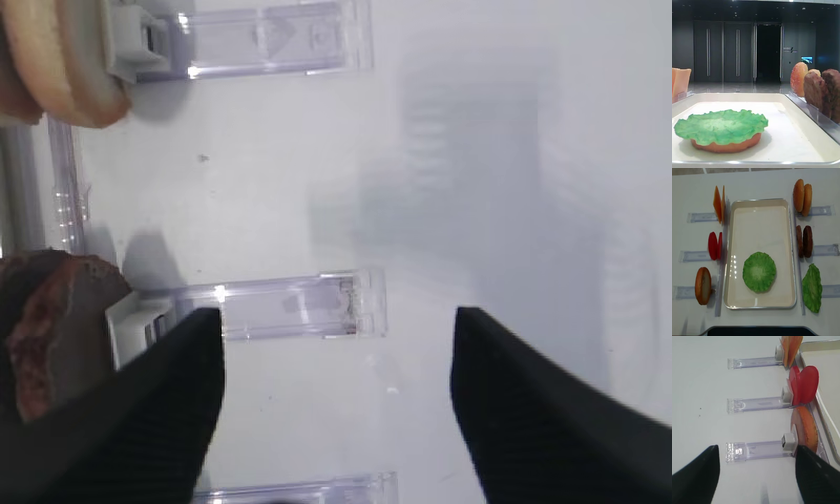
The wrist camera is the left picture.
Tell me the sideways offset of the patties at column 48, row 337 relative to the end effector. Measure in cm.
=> 11.7 cm left
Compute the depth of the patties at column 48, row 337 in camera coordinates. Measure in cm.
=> about 20.9 cm
